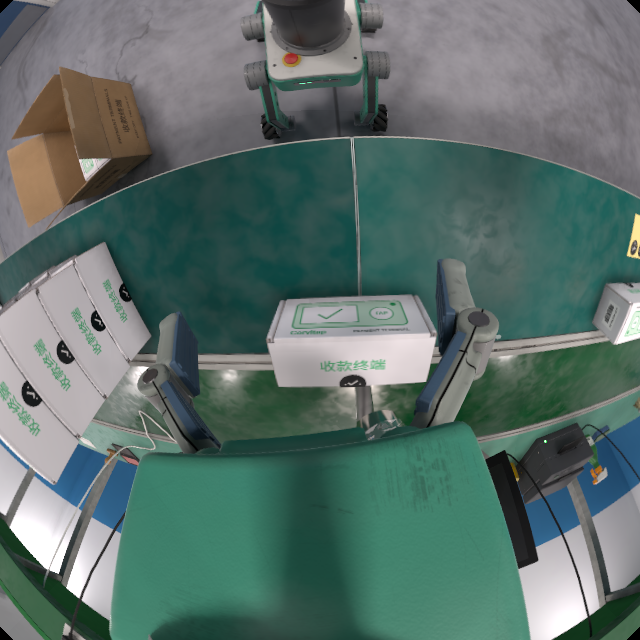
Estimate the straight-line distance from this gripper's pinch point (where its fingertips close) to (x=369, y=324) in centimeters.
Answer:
20.5

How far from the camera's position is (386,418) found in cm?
26.4

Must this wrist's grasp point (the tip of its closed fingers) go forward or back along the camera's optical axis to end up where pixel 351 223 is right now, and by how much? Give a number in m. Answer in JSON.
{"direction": "forward", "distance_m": 0.200}

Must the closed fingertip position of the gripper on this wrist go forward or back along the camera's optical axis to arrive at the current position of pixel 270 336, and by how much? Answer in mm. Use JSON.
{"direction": "forward", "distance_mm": 189}

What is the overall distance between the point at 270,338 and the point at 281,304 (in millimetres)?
78

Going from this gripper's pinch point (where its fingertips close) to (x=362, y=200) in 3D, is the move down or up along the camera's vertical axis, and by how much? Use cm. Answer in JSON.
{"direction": "up", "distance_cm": 14.1}

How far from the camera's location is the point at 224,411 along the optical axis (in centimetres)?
56.0

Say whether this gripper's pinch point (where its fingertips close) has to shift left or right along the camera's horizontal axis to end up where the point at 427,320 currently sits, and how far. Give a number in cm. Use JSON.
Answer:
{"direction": "right", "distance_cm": 14.1}

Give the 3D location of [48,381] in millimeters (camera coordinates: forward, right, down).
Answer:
(216, -361, 82)

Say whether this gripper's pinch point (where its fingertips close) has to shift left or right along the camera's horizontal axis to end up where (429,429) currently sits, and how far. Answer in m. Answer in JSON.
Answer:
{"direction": "right", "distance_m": 0.026}

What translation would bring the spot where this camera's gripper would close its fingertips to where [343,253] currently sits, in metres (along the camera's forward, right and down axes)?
(0.223, 0.038, -0.081)

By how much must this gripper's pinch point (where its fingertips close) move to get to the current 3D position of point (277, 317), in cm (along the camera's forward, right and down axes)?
(22.4, -5.0, 0.5)

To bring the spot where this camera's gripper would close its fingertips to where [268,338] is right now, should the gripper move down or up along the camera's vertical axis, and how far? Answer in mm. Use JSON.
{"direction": "down", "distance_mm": 30}

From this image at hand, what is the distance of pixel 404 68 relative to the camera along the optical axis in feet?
2.17

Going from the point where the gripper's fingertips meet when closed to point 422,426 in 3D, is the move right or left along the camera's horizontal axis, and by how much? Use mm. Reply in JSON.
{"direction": "right", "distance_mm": 33}

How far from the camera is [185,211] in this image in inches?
12.71

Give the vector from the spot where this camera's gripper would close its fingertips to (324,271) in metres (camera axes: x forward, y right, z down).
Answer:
(0.239, 0.013, -0.059)

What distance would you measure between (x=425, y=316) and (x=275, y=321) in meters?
0.19

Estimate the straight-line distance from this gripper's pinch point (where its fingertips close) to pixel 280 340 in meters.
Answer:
0.19

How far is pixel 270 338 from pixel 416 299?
0.685ft
